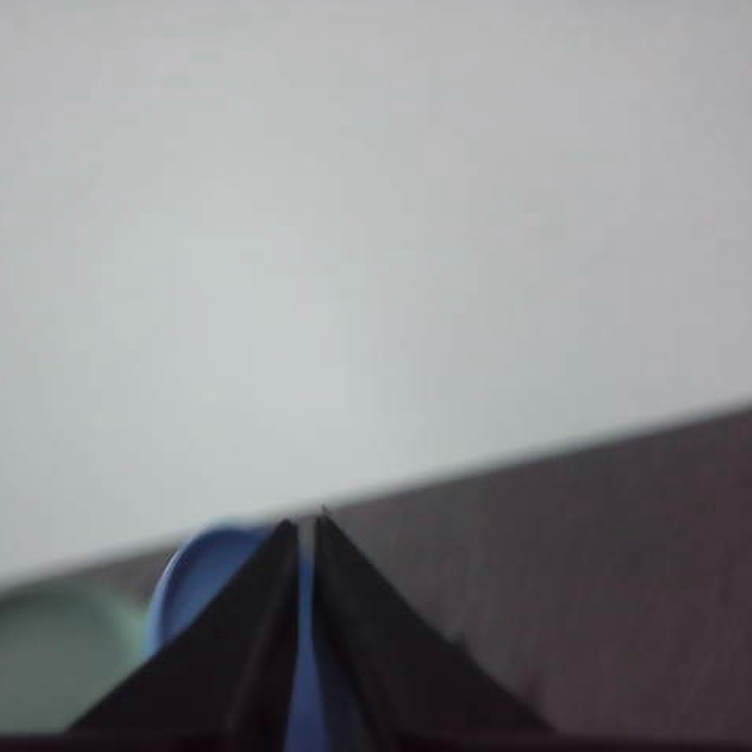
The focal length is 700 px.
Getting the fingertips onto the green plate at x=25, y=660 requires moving 17.1 cm left, 25.2 cm down and 24.1 cm forward.
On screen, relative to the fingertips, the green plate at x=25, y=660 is lower.
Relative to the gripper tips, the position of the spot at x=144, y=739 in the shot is lower.
